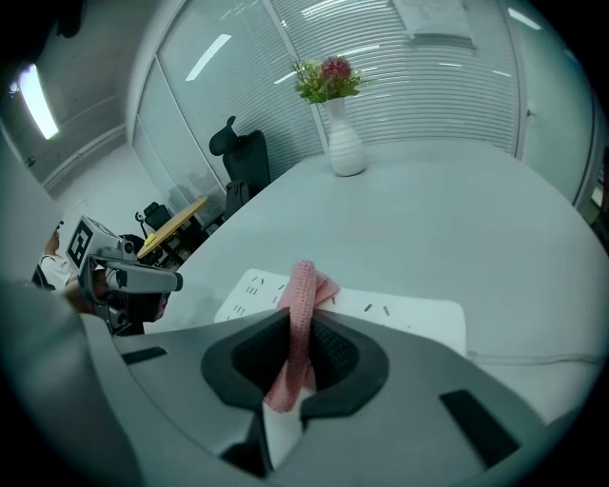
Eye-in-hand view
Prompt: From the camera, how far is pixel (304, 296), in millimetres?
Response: 90 millimetres

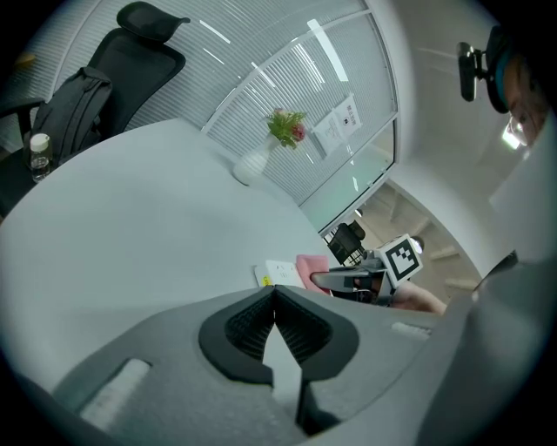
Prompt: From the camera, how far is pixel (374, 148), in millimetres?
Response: 1463 millimetres

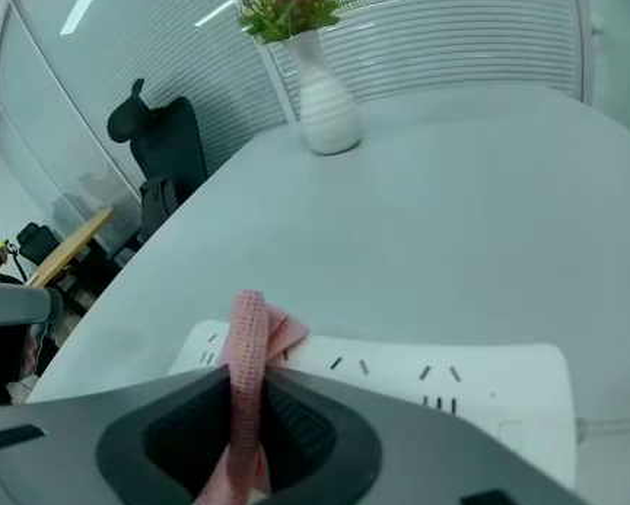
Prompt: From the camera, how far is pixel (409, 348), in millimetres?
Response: 107 millimetres

